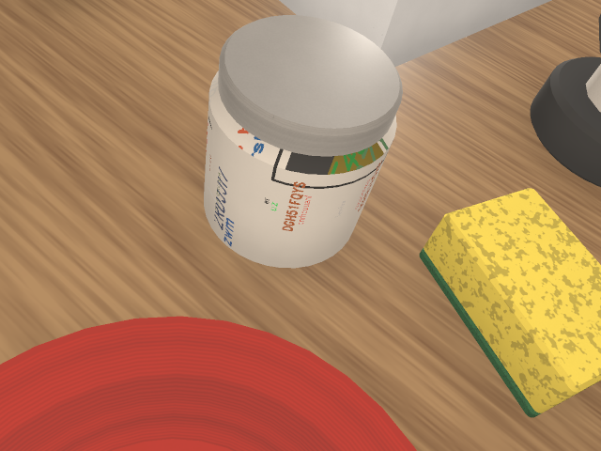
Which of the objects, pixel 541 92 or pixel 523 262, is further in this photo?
pixel 541 92

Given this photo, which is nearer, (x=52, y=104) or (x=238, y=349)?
(x=238, y=349)

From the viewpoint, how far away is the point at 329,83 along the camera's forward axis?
8.34 inches

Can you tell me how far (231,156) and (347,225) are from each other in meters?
0.070

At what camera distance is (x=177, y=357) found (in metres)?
0.218

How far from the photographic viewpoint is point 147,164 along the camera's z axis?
29.5 centimetres

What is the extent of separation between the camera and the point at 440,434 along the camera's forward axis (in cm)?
23.2

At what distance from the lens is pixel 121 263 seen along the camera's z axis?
10.01 inches

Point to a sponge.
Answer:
(523, 295)

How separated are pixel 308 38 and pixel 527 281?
15.0 centimetres

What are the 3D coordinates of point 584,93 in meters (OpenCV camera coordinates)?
(0.195, -0.090, 0.357)

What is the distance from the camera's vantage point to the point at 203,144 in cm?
31.2

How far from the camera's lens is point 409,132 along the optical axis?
0.353 meters

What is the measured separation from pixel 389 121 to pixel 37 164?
191mm

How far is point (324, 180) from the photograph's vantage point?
21.1 cm

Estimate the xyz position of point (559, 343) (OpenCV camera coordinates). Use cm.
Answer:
(11.3, 5.1, 22.7)

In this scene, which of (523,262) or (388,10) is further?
(388,10)

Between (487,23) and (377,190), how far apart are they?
9.31 inches
